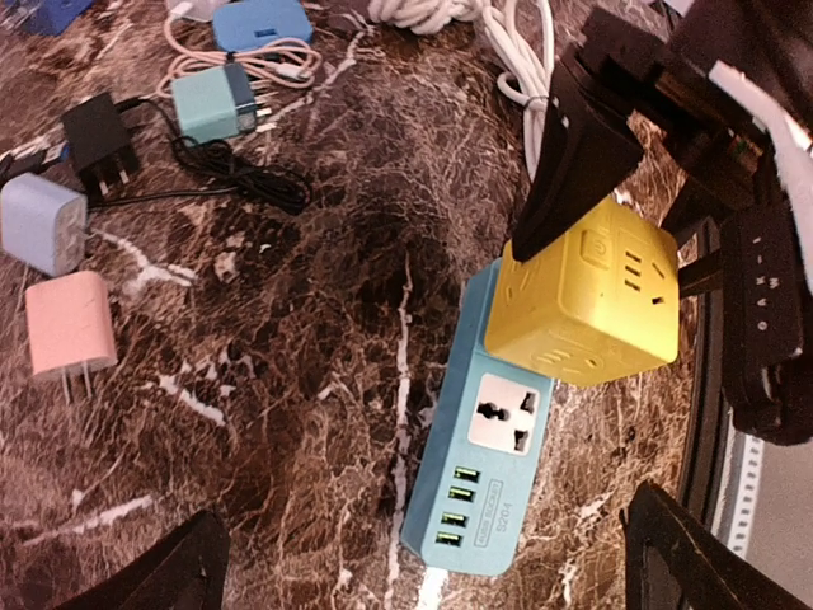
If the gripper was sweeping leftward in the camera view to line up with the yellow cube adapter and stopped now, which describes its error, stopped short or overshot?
overshot
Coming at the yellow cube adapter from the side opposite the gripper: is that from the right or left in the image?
right
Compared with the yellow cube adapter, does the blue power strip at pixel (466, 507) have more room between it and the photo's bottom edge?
no
